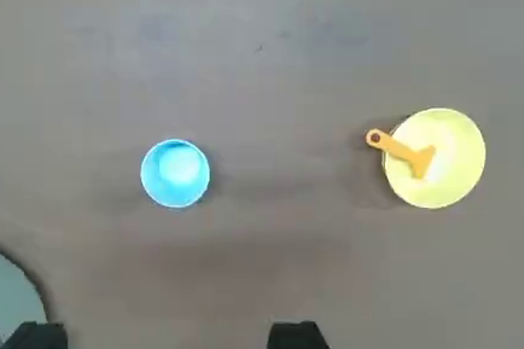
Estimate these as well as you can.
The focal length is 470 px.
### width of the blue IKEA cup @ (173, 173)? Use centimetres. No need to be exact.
8 centimetres

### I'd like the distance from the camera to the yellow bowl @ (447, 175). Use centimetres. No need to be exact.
59 centimetres

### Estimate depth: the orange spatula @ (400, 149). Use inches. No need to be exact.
22 inches

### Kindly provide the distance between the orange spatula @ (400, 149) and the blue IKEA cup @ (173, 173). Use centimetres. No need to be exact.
28 centimetres

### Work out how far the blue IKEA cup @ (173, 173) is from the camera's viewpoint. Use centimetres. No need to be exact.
59 centimetres

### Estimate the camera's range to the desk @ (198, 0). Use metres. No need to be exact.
0.56 metres

